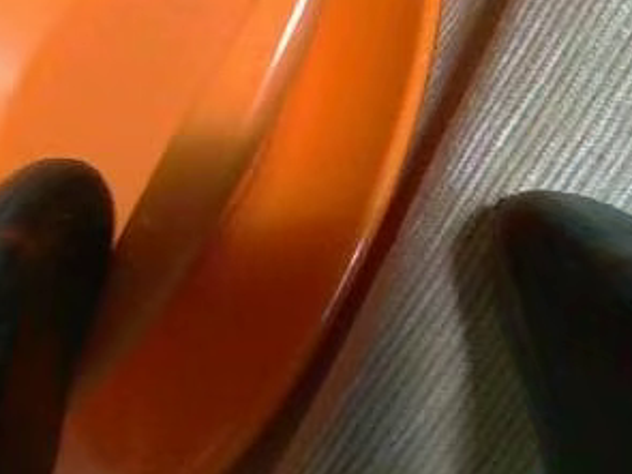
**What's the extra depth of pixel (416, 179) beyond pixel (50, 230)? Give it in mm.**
about 37 mm

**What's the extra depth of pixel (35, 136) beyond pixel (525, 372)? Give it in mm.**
about 117 mm

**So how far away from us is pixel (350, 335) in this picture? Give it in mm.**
about 113 mm

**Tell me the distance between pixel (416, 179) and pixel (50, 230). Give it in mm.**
about 54 mm

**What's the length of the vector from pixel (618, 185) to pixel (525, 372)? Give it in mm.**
about 25 mm

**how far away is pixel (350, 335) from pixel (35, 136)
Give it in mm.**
about 129 mm

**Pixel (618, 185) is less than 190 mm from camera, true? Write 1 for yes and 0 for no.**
1

